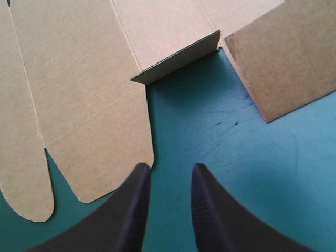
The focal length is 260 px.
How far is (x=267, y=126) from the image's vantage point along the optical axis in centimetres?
26.7

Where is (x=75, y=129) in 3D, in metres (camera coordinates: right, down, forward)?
(-0.126, 0.022, 0.355)

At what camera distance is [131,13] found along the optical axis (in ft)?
1.198

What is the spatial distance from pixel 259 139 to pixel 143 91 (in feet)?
0.486

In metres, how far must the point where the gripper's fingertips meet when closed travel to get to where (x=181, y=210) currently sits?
0.176

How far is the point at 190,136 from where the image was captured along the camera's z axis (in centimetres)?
29.5

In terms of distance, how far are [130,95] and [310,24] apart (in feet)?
0.687

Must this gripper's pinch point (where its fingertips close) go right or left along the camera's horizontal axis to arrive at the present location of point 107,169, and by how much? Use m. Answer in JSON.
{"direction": "left", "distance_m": 0.076}

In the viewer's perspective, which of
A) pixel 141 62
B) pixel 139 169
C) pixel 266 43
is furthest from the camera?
pixel 141 62

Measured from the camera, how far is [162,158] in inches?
11.89

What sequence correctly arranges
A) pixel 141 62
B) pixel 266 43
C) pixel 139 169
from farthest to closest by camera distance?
pixel 141 62
pixel 266 43
pixel 139 169

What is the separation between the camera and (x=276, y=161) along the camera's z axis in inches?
10.12

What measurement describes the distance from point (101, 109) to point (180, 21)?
15.4 centimetres

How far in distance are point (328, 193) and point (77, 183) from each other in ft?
0.918

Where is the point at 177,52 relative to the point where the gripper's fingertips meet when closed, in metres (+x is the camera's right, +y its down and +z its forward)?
(0.009, -0.092, 0.130)

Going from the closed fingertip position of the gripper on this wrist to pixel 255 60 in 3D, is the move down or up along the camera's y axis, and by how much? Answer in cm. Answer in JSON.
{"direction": "up", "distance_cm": 8.1}

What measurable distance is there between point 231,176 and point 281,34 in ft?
0.477

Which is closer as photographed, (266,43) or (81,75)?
(266,43)

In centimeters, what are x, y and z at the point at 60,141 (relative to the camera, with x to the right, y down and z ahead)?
(-14.7, 3.8, 36.0)

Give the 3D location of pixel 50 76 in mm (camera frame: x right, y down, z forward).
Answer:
(-175, -55, 391)

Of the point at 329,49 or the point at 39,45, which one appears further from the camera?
the point at 39,45

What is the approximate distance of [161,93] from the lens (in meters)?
0.319

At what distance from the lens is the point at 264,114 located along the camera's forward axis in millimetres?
263

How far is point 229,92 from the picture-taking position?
0.289 m

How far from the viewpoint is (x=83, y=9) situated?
398mm

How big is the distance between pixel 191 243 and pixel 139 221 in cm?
20.8

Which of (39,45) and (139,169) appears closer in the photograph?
(139,169)
